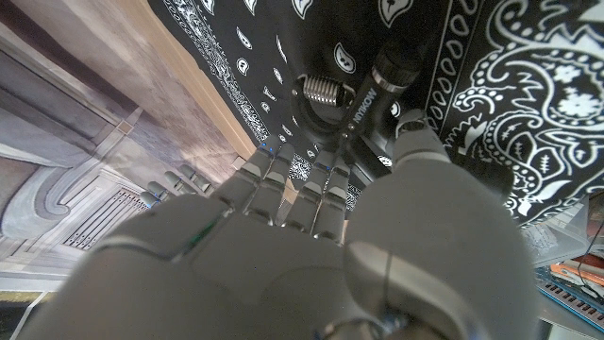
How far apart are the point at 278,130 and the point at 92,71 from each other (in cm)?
44.3

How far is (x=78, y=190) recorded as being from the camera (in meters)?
0.500

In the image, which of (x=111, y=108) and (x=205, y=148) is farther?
(x=205, y=148)

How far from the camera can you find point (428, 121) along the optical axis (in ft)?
0.486

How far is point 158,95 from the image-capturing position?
557 millimetres

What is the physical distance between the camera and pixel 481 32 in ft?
0.316

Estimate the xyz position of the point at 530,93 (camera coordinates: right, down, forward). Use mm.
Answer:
(109, -37, 101)

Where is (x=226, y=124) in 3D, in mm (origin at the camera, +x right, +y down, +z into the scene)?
(-224, -140, 593)

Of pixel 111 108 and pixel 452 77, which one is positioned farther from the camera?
pixel 111 108

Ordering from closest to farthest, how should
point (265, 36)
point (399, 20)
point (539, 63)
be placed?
point (539, 63), point (399, 20), point (265, 36)

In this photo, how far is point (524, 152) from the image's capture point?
12.1 cm

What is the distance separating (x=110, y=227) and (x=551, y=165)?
84.0cm

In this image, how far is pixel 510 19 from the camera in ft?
0.288

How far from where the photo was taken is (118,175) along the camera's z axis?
1.775 feet

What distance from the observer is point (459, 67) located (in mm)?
112

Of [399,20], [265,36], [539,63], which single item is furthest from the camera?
[265,36]

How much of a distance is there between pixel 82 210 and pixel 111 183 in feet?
0.285

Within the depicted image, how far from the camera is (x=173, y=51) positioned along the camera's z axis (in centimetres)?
43.5

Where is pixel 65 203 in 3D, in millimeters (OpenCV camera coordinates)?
(-569, 57, 495)

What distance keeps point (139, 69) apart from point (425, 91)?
0.640m

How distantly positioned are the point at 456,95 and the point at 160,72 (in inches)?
26.10

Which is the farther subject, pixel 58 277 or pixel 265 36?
pixel 58 277

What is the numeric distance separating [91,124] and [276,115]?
0.460m
